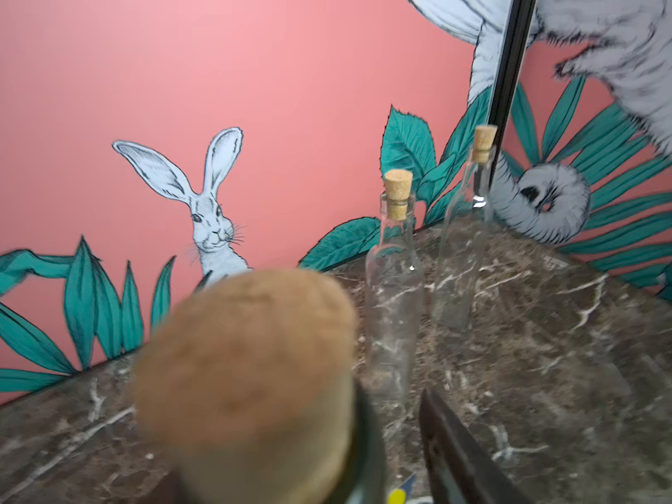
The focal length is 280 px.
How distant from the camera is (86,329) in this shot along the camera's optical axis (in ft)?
1.416

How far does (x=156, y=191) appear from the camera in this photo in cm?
40.2

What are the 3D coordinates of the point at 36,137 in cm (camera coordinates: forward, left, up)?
(31.8, 34.7, 12.4)

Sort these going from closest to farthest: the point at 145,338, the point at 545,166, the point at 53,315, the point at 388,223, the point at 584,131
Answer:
the point at 388,223 → the point at 53,315 → the point at 145,338 → the point at 584,131 → the point at 545,166

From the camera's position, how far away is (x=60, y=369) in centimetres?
43.7

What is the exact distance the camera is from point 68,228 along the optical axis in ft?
1.208

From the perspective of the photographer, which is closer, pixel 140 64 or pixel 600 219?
pixel 140 64

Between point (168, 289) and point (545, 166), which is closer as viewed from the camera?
point (168, 289)

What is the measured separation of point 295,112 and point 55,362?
52.0 cm

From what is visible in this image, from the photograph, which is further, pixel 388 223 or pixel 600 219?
pixel 600 219

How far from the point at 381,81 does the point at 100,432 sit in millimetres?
647

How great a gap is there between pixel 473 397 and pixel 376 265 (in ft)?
0.762

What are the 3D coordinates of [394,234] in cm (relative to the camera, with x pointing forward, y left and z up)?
(25.0, -5.1, 1.5)

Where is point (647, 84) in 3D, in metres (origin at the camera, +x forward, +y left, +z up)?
(0.457, -0.504, 0.254)

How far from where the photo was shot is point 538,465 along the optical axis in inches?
11.98

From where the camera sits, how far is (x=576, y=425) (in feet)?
1.089

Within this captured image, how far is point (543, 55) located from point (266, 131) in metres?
0.574

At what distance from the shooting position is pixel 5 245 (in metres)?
0.344

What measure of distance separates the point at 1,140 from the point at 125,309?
0.825 feet

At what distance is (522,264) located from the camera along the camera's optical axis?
559 millimetres

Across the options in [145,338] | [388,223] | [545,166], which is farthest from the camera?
[545,166]

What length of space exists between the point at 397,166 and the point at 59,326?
638 mm

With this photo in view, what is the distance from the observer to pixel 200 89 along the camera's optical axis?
1.238ft
